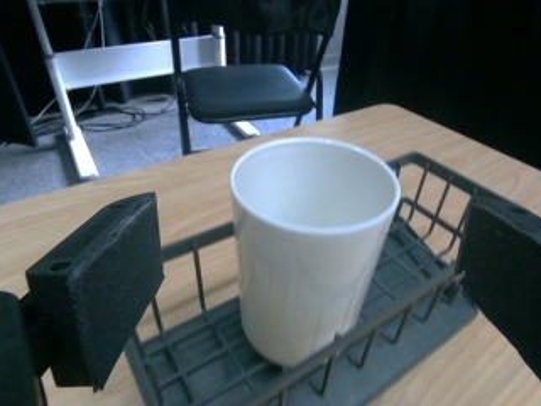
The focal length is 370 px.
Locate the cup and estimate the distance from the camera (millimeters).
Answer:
(310, 246), 135 millimeters

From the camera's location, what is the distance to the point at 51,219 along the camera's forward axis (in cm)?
35.8

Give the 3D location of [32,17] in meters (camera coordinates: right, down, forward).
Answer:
(-0.918, -0.716, 1.421)

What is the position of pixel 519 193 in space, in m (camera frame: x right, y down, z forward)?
(0.288, -0.011, 0.417)

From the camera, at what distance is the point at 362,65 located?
1408 mm

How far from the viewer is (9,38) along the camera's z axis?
5.392 ft

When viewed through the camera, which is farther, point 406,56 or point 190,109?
point 406,56

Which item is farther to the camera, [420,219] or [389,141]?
[389,141]

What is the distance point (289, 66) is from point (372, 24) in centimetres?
104.6

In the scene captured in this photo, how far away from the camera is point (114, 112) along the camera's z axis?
203.0 centimetres

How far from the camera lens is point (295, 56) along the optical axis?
2.282 metres

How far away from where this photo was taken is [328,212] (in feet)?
0.643

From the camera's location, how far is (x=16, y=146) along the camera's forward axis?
172.5 centimetres

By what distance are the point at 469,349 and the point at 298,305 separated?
0.573 ft

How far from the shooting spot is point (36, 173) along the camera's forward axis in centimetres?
155.4

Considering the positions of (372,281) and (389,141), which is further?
(389,141)

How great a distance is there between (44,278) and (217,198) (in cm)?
33.1

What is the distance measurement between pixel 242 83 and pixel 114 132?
39.34 inches
